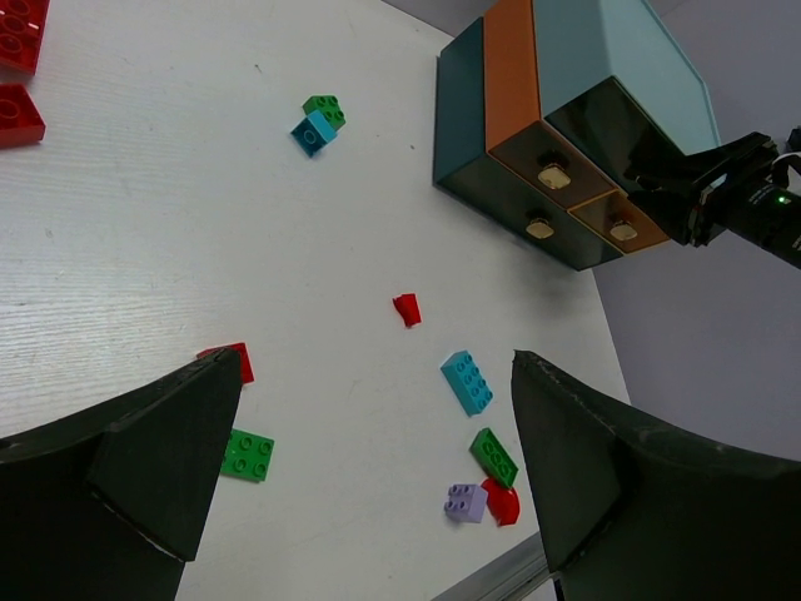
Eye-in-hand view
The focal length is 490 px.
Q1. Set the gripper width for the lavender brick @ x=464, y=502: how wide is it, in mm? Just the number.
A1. 41

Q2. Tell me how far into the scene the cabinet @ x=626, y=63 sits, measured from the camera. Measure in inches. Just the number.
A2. 19.4

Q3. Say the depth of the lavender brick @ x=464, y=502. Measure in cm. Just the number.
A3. 47.5

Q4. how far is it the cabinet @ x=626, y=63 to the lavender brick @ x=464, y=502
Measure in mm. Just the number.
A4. 468

